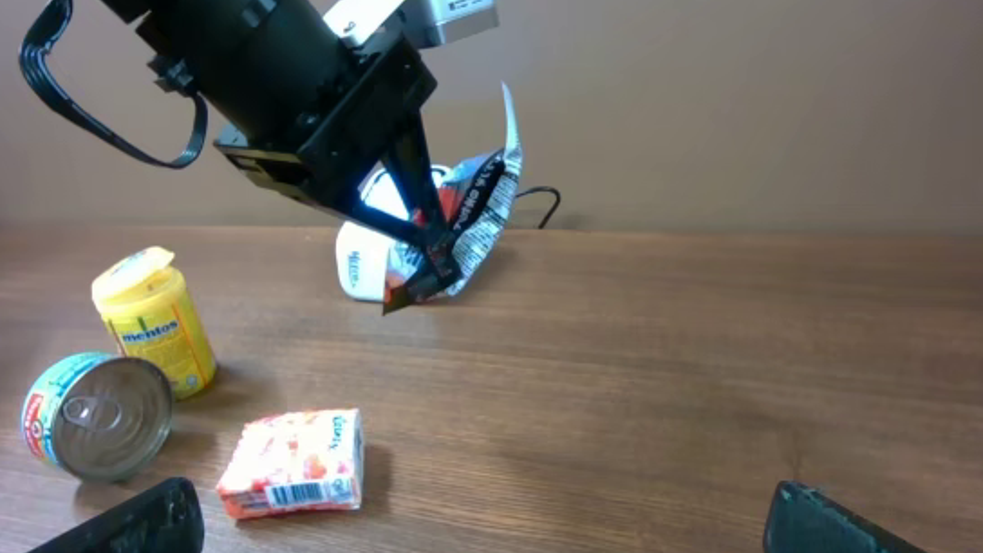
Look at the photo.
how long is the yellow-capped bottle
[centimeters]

10.3 cm

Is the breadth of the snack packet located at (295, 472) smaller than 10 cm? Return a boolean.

True

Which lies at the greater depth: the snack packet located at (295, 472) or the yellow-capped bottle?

The yellow-capped bottle

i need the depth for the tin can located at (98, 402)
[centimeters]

33.7 cm

